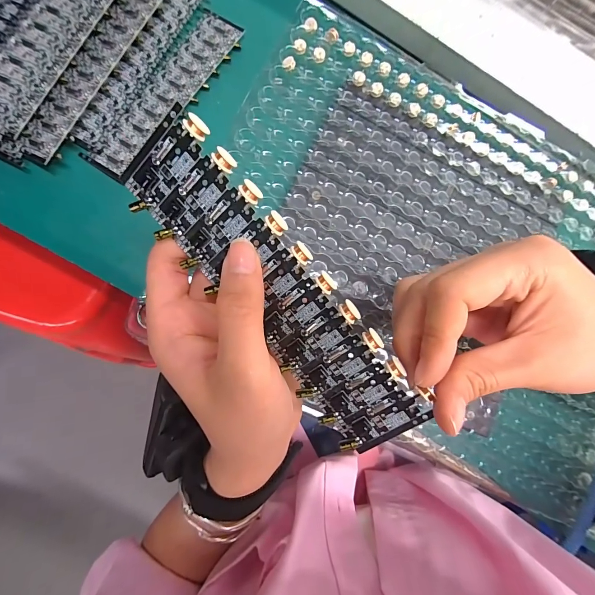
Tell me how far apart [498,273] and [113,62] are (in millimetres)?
297

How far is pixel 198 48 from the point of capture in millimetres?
263

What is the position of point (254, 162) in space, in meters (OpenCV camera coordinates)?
(-0.032, -0.101, 0.240)

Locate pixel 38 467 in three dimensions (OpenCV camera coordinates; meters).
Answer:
(-0.710, 0.465, 0.876)

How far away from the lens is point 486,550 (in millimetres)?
200

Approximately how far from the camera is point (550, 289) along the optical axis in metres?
0.125

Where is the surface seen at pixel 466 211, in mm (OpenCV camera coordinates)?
(143, -72, 271)

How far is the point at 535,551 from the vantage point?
0.209 metres

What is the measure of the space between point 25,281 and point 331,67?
0.542 metres

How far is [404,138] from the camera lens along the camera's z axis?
0.888 ft

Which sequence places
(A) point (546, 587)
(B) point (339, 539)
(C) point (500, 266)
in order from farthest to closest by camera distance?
(B) point (339, 539) > (A) point (546, 587) > (C) point (500, 266)

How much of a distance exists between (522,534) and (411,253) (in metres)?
0.213

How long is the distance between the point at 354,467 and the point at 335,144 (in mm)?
261

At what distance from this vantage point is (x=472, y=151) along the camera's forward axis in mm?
279

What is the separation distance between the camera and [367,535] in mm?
218

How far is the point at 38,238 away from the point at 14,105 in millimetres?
90

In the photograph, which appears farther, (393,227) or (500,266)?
(393,227)

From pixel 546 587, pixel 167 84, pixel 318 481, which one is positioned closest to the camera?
pixel 546 587

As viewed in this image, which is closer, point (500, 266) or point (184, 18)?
point (500, 266)

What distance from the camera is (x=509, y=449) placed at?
0.259 metres

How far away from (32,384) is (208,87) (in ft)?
2.964

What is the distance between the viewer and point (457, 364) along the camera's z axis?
13.5cm

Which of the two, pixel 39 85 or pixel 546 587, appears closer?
pixel 546 587
